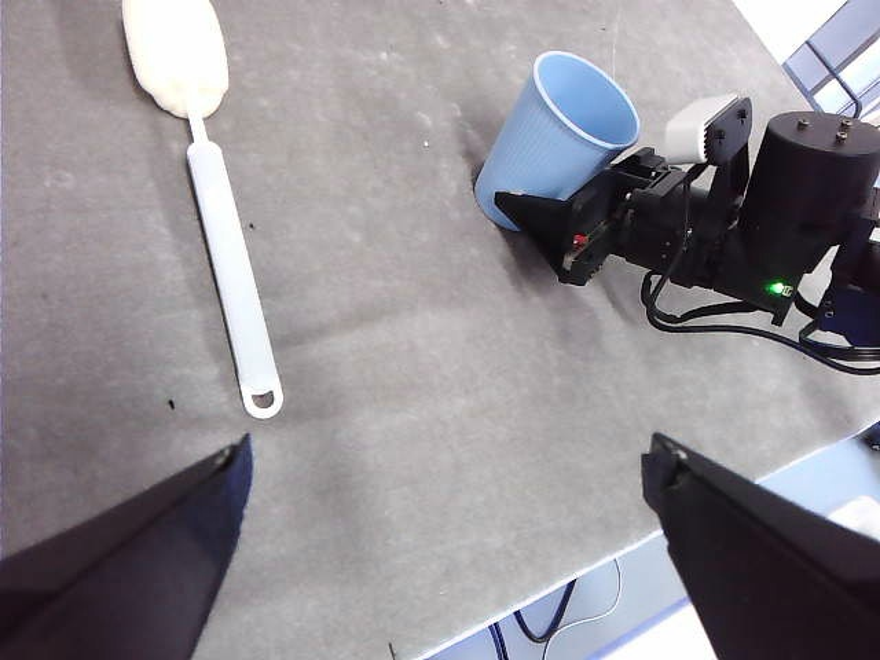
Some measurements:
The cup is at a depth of 35.8 cm.
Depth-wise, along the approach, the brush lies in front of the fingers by 21.0 cm.
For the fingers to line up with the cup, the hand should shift 6.5 cm right.
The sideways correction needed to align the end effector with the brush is 11.9 cm left.
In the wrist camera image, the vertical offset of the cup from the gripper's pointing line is 5.7 cm up.
